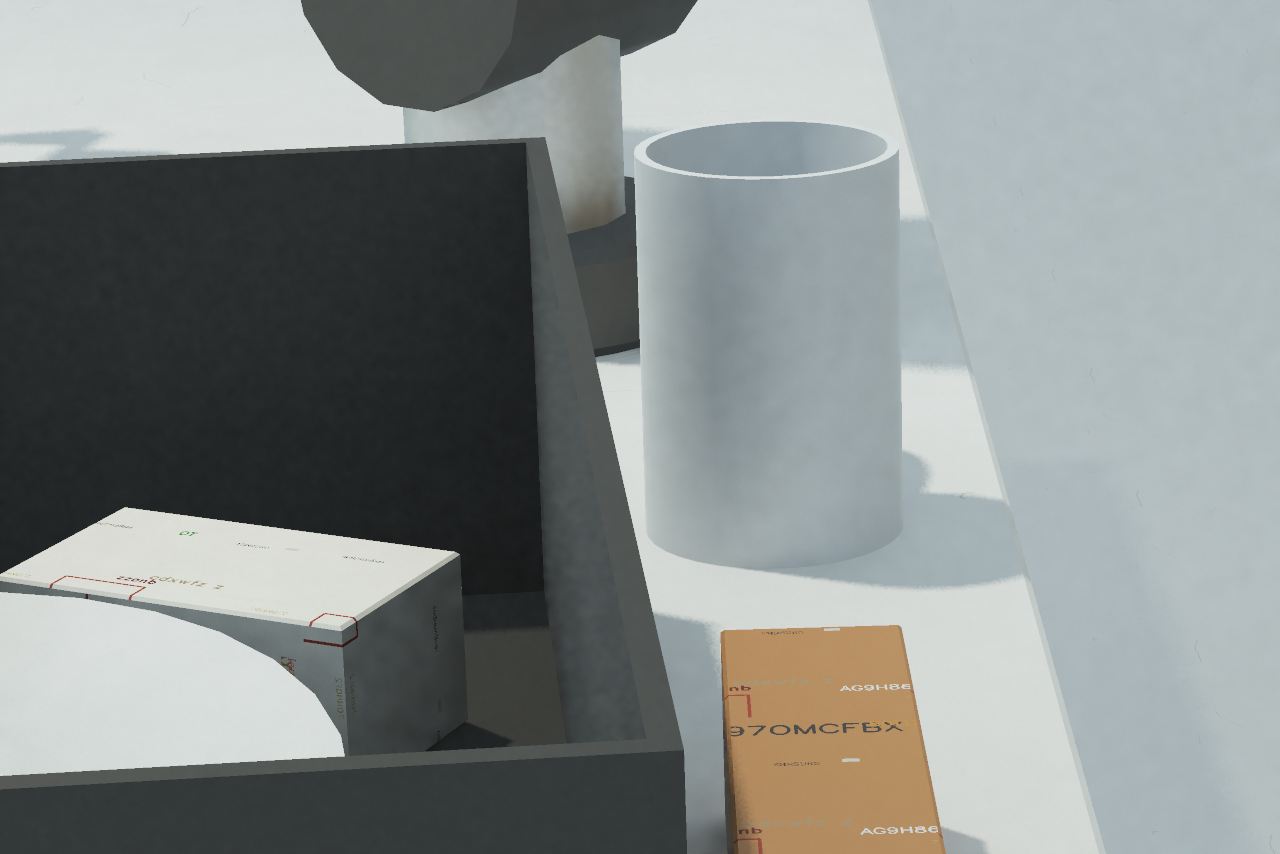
Grasp planning: width of the mug?
Answer: 0.068m
Need the mug's length.
Answer: 0.124m
What distance separates the mug from the camera?
Answer: 0.939m
